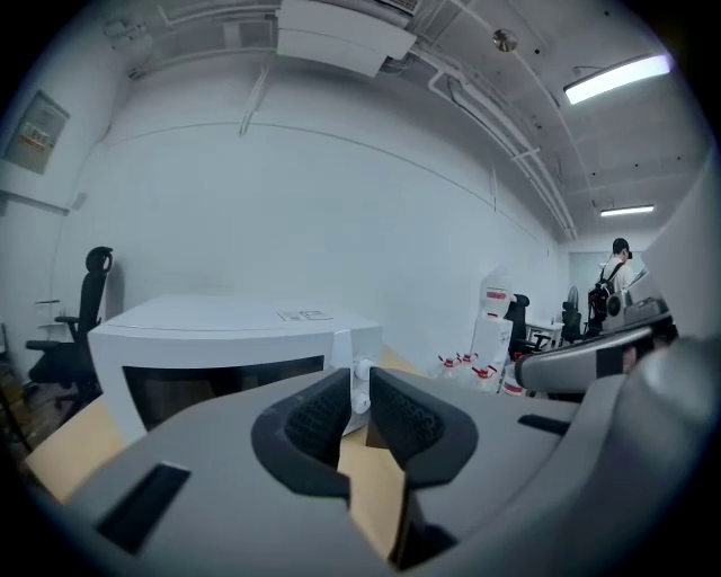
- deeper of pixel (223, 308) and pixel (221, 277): pixel (221, 277)
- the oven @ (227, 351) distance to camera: 0.171 m
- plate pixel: not in view
